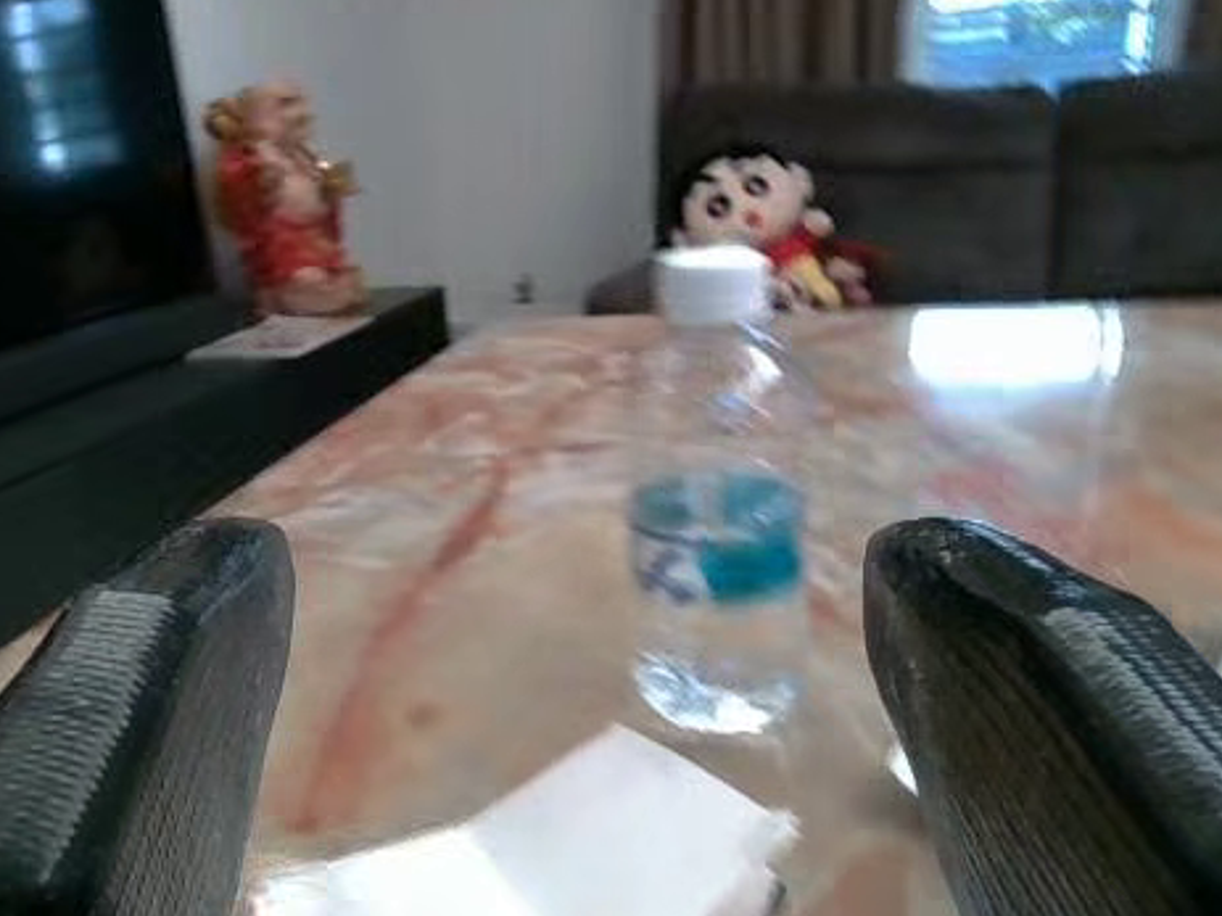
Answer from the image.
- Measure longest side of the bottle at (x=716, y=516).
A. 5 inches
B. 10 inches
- A
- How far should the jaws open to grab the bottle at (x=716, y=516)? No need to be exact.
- 2 inches
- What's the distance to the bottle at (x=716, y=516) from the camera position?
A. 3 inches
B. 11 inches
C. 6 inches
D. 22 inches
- B
